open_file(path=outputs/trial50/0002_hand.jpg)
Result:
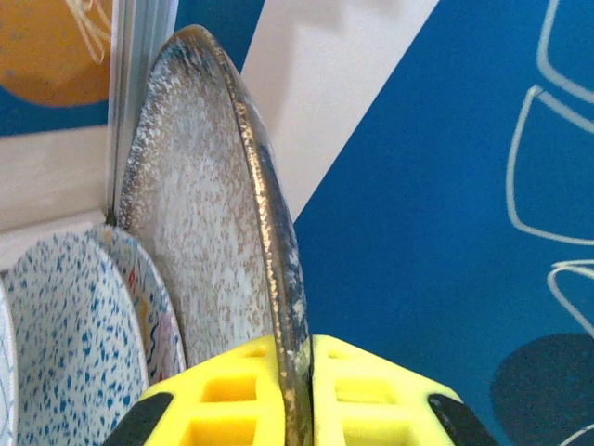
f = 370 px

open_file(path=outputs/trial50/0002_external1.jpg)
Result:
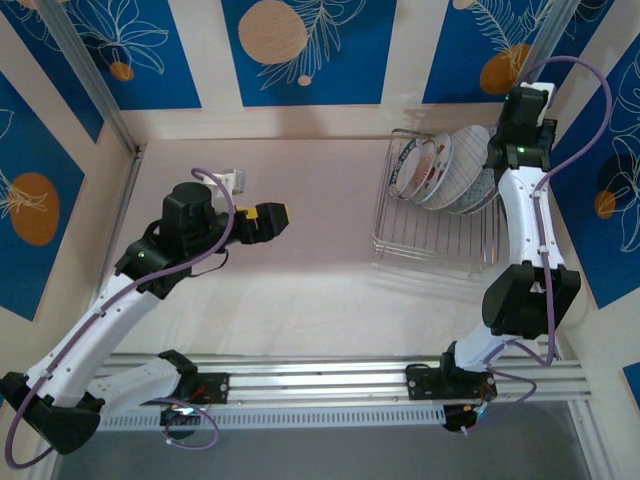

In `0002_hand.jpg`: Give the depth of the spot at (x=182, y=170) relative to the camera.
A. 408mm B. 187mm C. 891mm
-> B
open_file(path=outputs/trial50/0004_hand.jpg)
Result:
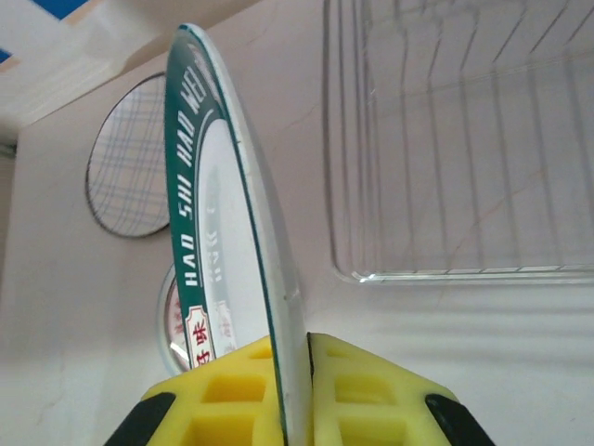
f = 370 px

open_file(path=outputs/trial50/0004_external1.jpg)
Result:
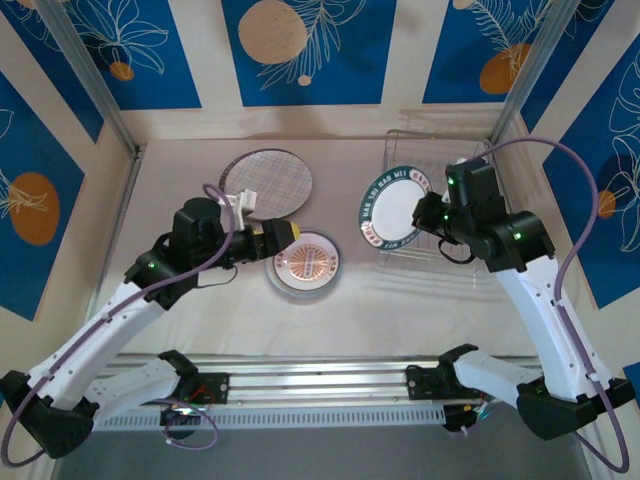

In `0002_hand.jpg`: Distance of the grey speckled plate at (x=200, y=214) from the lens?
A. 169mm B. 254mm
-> A
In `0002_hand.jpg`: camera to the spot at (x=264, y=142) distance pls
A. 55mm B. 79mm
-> B
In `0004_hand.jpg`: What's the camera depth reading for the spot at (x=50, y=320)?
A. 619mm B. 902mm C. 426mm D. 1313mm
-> A
